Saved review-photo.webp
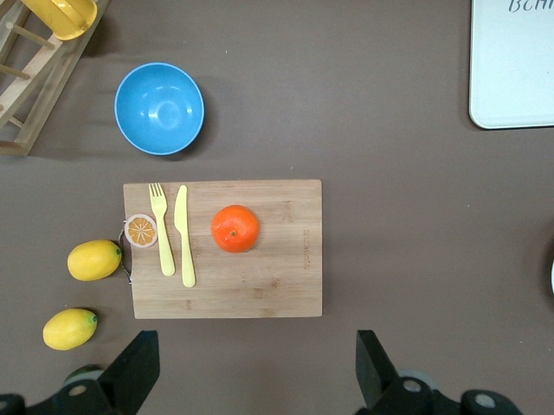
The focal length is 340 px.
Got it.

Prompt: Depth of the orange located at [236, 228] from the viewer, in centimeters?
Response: 51

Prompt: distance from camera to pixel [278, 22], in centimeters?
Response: 53

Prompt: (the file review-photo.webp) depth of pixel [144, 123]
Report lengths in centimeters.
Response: 53

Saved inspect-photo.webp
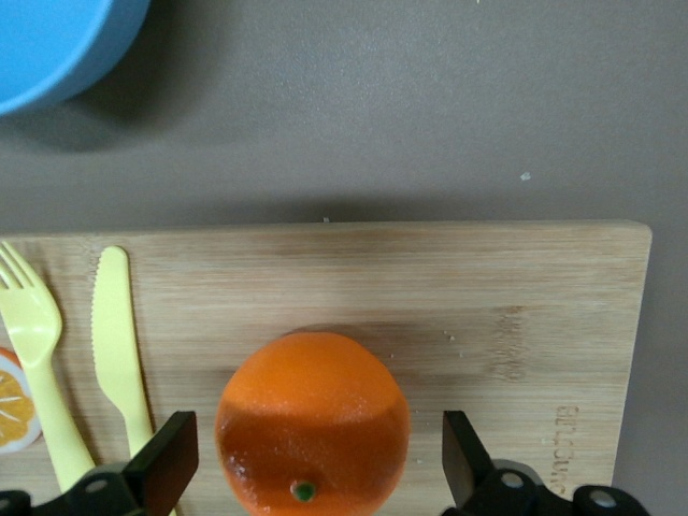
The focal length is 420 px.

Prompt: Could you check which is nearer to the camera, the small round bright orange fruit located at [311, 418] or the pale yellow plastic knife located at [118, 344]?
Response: small round bright orange fruit

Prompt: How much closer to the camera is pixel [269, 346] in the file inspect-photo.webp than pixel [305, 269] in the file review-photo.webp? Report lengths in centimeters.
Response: 40

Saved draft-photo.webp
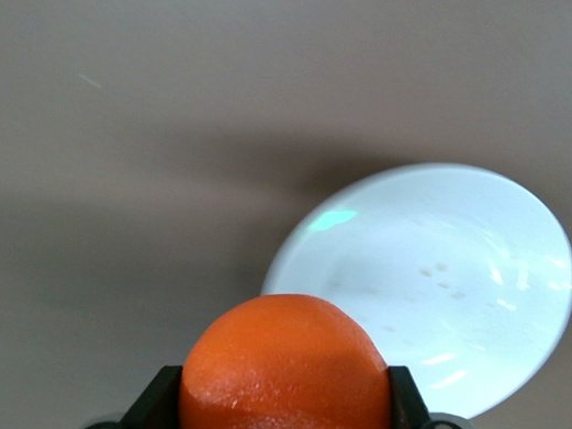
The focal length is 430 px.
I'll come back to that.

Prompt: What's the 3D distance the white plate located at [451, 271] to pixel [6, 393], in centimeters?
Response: 36

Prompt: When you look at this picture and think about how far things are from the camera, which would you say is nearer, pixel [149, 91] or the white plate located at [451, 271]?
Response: pixel [149, 91]

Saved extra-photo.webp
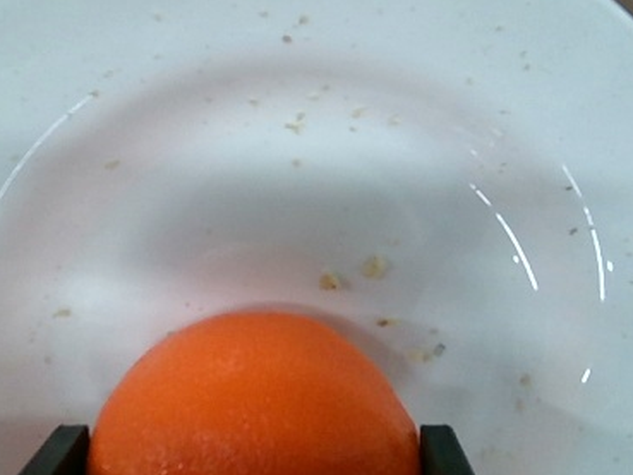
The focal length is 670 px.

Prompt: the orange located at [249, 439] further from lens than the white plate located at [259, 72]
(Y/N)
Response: N

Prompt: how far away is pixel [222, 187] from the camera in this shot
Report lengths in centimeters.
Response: 17

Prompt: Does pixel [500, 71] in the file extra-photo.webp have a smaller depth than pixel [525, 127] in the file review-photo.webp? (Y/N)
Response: Y

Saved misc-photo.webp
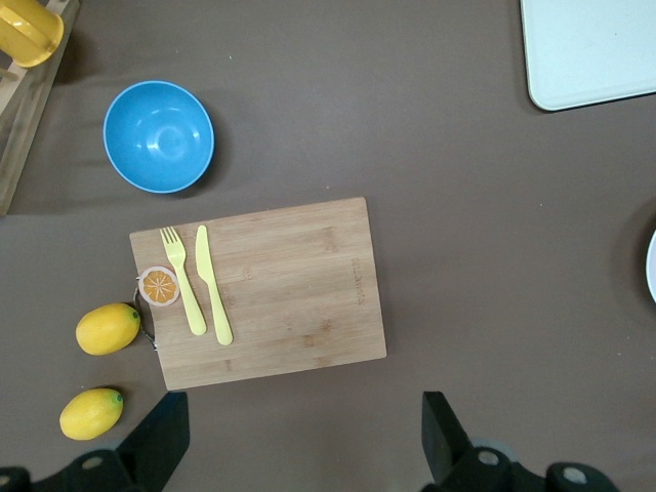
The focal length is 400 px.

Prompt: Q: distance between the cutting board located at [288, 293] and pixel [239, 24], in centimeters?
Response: 37

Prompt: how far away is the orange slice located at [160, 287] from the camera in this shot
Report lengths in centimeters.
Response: 55

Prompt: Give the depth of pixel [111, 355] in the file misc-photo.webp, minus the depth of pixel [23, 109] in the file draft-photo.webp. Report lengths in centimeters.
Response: 32

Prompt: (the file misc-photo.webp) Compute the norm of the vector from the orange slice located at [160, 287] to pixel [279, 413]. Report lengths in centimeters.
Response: 26

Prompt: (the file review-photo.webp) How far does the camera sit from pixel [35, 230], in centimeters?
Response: 58

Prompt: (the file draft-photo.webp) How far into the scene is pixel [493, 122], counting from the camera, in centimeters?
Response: 28

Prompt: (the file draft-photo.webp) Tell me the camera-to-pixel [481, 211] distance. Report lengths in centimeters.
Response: 29

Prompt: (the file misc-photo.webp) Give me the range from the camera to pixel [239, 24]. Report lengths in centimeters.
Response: 52

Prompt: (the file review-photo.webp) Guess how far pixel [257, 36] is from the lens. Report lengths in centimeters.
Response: 53

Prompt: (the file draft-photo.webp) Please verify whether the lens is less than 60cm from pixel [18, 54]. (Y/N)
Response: Y

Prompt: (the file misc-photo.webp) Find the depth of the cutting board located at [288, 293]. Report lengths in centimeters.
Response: 56

